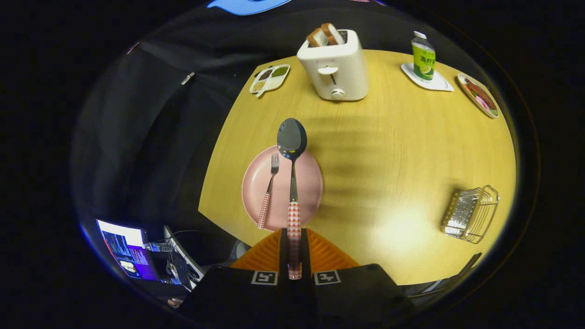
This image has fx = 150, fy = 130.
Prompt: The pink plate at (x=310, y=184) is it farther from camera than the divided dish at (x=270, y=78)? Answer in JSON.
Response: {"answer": false}

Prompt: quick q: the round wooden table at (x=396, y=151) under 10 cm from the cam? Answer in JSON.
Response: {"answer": false}

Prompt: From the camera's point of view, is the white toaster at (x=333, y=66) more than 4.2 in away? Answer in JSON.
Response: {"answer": true}

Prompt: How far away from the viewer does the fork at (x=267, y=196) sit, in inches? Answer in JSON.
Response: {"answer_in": 14.0}

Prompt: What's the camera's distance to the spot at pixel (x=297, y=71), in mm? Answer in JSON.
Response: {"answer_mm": 500}

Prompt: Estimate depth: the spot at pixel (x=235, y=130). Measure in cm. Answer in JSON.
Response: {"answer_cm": 54.2}

